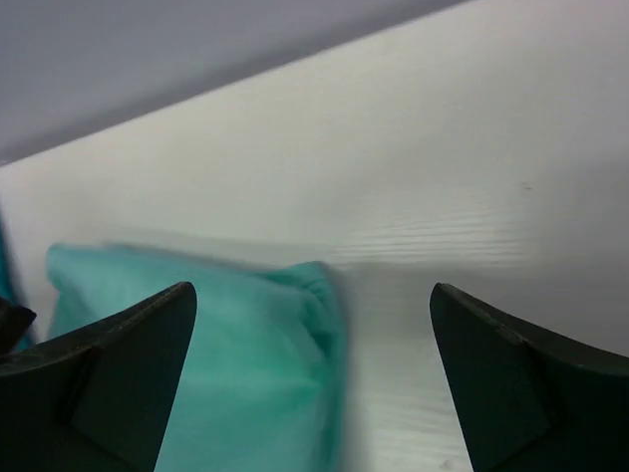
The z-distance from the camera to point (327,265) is 19.8 cm.
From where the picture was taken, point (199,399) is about 23.5 cm away.
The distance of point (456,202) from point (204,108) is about 15.7 cm.
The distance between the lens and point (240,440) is 22.4 cm.
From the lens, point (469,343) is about 11.0 cm away.
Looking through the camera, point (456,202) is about 16.9 cm away.
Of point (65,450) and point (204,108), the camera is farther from point (204,108).
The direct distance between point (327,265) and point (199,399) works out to 11.9 cm.
